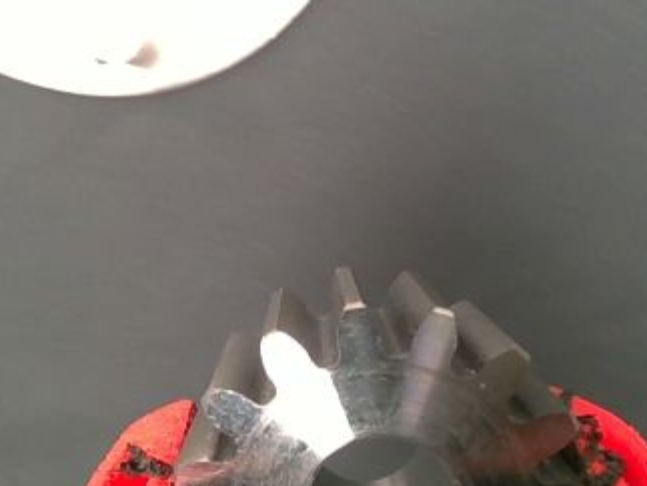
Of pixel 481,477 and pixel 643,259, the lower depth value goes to pixel 481,477.
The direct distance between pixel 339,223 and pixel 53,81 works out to 3 inches.
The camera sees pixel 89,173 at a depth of 8 inches.
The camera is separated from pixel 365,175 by 8 inches.
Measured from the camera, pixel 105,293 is 9 inches away.
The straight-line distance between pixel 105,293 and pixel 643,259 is 6 inches.
